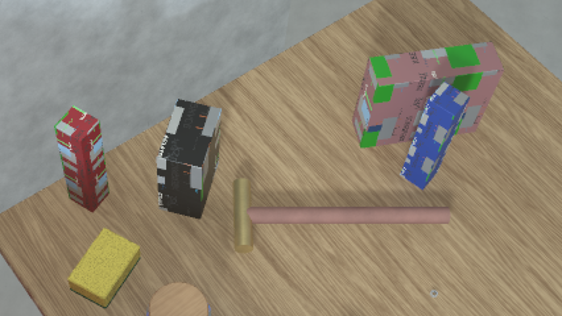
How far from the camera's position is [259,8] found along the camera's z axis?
209.5 centimetres

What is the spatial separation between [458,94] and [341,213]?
0.240 metres

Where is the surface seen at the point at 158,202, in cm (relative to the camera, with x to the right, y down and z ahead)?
(-17.7, 6.4, 134.8)

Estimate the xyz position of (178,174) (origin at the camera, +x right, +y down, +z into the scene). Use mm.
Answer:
(-140, 23, 1271)

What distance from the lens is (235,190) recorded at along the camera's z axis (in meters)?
1.371

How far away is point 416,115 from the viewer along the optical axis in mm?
1409

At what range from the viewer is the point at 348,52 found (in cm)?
155.8

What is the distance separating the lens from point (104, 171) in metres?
1.317

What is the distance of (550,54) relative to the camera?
241.7cm

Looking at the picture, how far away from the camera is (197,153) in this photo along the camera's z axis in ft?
4.121

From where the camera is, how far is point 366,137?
4.696 ft

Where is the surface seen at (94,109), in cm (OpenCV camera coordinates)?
(-39.3, -10.2, 195.5)

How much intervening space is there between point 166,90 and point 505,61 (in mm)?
809

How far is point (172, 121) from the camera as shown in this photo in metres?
1.280

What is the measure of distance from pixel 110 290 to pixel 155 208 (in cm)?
16.1
